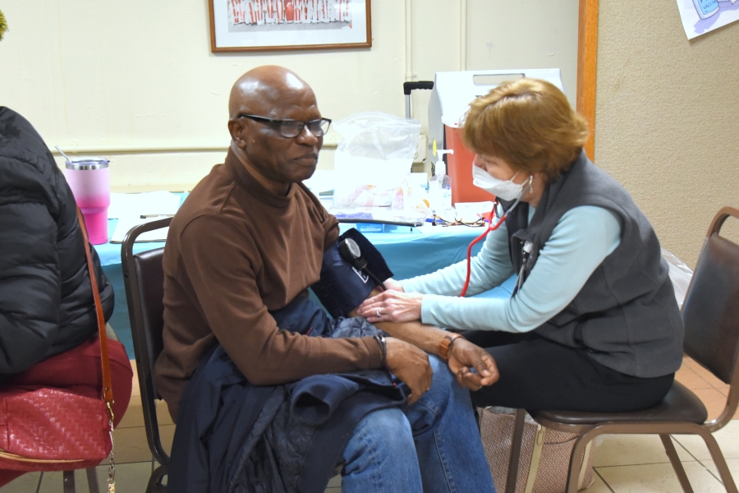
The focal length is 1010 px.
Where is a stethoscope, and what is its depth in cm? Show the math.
Location: (494, 228)
Endpoints: (464, 297), (530, 176)
Apparent span = √((530 - 464)² + (297 - 176)²) = 138 px
True span ≈ 30.0 cm
Depth = focal length × true span / apparent span = 1010 × 30.0 / 138 = 219.6 cm
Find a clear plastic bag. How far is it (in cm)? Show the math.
Location: (374, 158)
Endpoints: (355, 206), (389, 114)
Apparent span = √((389 - 355)² + (206 - 114)²) = 98 px
True span ≈ 26.9 cm
Depth = focal length × true span / apparent span = 1010 × 26.9 / 98 = 277.2 cm
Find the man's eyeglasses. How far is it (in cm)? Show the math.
Location: (293, 125)
Endpoints: (236, 117), (328, 130)
Apparent span = √((328 - 236)² + (130 - 117)²) = 93 px
True span ≈ 17.6 cm
Depth = focal length × true span / apparent span = 1010 × 17.6 / 93 = 191.1 cm
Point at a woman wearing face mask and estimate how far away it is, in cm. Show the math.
Location: (558, 264)
Endpoints: (497, 89), (598, 409)
Apparent span = √((598 - 497)² + (409 - 89)²) = 336 px
True span ≈ 65.5 cm
Depth = focal length × true span / apparent span = 1010 × 65.5 / 336 = 196.9 cm
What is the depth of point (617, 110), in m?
2.759
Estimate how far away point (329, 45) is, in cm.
392.1
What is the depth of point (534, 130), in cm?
192.2
